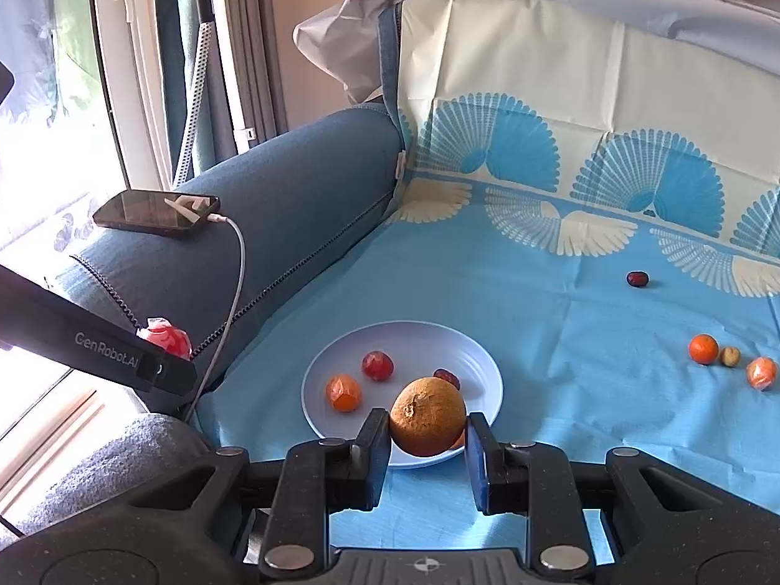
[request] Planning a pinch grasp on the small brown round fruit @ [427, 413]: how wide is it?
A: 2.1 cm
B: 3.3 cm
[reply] A
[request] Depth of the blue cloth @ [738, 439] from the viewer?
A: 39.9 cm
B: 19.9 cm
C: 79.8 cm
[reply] A
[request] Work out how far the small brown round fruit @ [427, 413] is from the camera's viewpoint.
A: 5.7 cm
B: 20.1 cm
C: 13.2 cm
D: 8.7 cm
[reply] C
